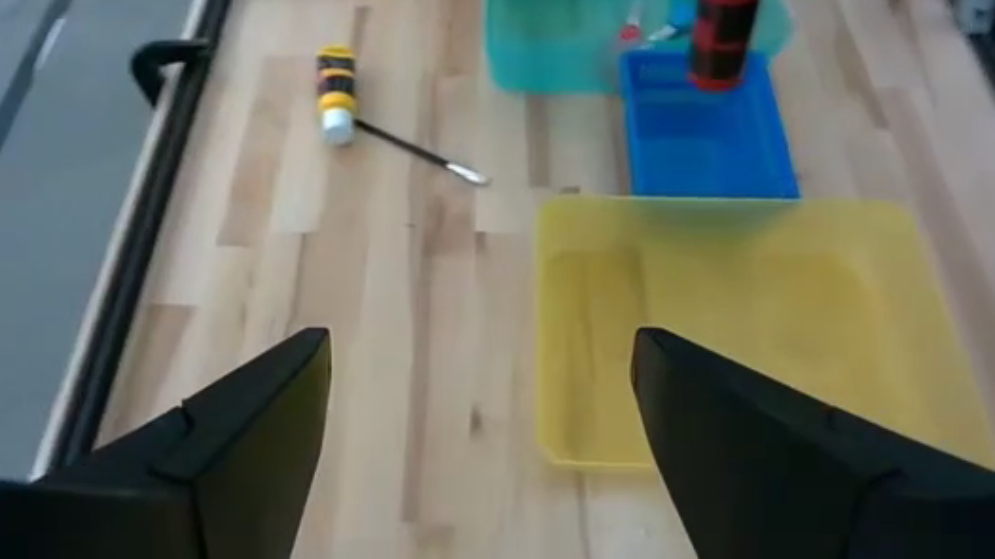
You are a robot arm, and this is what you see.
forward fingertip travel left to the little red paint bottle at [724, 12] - 26 cm
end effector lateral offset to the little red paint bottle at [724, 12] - 15 cm right
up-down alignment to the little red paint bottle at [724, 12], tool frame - 6 cm up
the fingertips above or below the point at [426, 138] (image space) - below
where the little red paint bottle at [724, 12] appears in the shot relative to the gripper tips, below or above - above
